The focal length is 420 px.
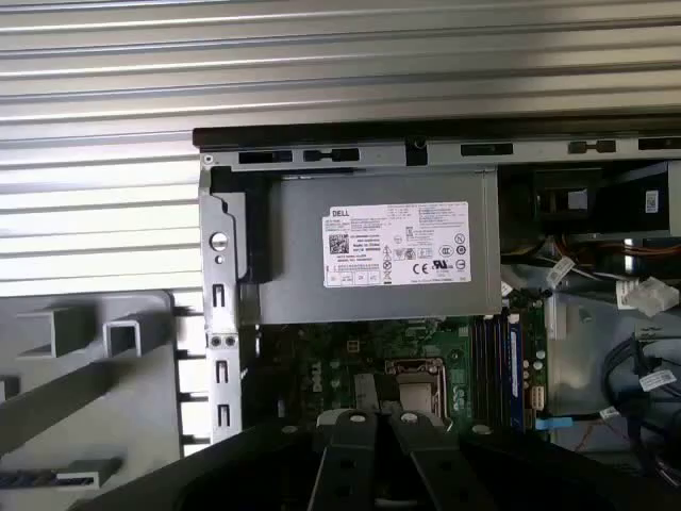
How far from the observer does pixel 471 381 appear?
36.8cm

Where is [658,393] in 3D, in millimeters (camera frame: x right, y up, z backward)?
(278, -117, -365)

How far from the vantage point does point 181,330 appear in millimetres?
380

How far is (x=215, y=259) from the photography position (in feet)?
0.68

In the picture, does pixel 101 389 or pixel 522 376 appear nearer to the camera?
pixel 522 376

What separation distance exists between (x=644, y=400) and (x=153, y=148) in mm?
486

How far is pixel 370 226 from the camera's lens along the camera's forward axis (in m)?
0.22

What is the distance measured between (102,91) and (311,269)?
0.963 feet

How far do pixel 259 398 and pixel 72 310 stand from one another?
230 millimetres

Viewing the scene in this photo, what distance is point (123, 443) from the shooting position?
376 mm

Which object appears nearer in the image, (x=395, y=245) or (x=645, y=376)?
(x=395, y=245)

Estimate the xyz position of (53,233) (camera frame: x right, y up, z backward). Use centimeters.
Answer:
(-26.1, 2.4, -37.8)

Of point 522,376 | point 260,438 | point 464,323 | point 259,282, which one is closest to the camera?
point 260,438

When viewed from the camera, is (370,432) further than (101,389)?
No

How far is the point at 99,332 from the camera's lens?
375mm

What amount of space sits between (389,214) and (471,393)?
22.1 centimetres

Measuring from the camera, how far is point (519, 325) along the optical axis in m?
0.34

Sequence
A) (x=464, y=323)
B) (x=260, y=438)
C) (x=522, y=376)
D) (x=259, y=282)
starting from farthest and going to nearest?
(x=464, y=323) → (x=522, y=376) → (x=259, y=282) → (x=260, y=438)

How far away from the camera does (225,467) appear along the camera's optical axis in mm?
90

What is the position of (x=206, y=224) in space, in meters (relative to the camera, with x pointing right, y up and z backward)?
(-0.066, 0.018, -0.208)

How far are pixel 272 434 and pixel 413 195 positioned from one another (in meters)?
0.15

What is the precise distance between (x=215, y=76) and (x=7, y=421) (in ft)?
0.99

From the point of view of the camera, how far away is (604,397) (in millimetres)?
383
